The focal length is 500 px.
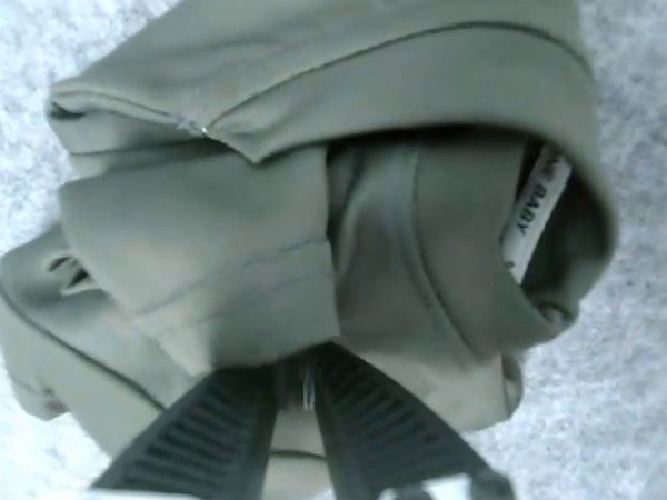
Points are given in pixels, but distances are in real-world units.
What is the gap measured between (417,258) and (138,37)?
0.276ft

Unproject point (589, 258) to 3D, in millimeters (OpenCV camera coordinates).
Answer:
(55, 2, 108)

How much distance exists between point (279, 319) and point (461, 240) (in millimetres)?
40

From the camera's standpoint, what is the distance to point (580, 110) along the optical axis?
9.6 cm

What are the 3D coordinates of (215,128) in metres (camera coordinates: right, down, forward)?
(-0.025, -0.026, 0.108)

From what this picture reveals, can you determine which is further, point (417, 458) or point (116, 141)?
point (116, 141)

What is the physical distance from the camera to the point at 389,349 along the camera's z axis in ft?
0.36

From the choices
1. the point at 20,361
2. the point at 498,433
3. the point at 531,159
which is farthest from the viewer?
the point at 498,433

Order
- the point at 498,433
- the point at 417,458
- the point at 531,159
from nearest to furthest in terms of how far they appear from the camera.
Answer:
1. the point at 417,458
2. the point at 531,159
3. the point at 498,433

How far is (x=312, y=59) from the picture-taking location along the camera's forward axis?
0.11 m

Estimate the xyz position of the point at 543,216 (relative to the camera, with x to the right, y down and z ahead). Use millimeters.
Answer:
(48, -8, 115)

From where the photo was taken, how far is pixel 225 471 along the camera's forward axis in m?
0.08

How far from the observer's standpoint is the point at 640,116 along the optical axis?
14.4 centimetres

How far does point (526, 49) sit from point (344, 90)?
1.37 inches

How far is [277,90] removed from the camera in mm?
106

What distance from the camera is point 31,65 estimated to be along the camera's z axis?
0.476 ft

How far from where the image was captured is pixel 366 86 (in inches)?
3.95

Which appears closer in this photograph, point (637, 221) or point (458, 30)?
point (458, 30)

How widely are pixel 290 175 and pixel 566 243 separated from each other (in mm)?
63

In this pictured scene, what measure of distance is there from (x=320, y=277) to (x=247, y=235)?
0.02 meters

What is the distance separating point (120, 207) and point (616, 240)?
0.10 meters

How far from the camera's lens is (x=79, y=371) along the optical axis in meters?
0.12

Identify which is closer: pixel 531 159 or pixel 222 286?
pixel 222 286
